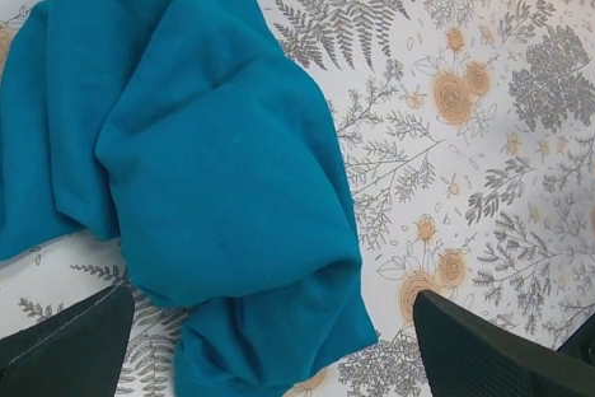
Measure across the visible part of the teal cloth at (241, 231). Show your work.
Actual size ≈ 24.1 cm
Endpoints: (18, 33), (368, 344)
Size in pixels = √((368 − 18)² + (344 − 33)²) = 468 px
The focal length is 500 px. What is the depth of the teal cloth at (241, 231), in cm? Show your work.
Depth = focal length × actual size ÷ size in pixels = 500 × 24.1 ÷ 468 = 25.7 cm
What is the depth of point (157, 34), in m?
0.229
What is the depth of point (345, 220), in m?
0.233
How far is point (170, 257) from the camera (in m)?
0.220
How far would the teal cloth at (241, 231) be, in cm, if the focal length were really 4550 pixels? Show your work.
Depth = focal length × actual size ÷ size in pixels = 4550 × 24.1 ÷ 468 = 234.3 cm
